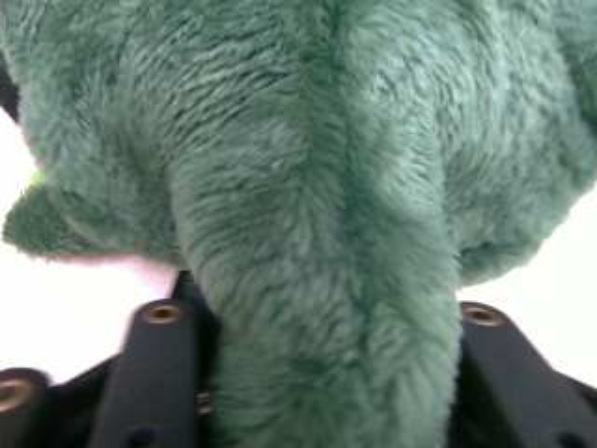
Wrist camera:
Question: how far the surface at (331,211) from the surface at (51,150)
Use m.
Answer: 0.060 metres

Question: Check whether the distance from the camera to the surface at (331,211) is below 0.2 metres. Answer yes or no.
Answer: Yes.

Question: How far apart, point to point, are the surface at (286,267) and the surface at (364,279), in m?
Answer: roughly 0.013 metres

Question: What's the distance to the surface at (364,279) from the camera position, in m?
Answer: It's 0.068 metres away.

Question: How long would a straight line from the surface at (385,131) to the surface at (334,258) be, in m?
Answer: Just about 0.024 metres.

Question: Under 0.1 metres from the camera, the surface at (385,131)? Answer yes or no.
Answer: Yes.

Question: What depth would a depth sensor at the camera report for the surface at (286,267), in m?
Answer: Somewhere near 0.070 metres.

